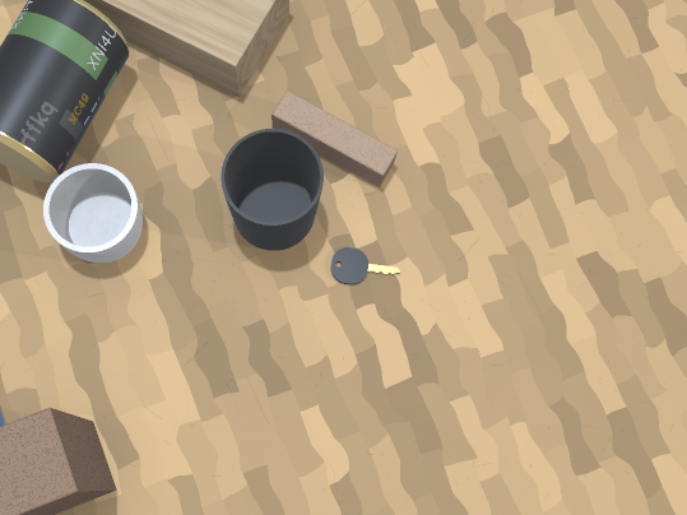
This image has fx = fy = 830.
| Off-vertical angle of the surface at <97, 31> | 48° |
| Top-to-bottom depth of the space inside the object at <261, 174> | 65 mm |
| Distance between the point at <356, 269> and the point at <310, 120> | 109 mm |
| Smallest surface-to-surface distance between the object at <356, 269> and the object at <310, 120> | 49 mm |
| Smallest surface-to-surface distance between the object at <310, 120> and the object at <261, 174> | 23 mm |
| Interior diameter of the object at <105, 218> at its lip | 54 mm |
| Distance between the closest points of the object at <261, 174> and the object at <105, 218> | 58 mm |
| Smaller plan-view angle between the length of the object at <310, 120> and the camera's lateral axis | 29° |
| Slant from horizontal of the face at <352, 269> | 0° |
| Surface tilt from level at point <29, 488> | 0° |
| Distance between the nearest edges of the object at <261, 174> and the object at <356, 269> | 24 mm |
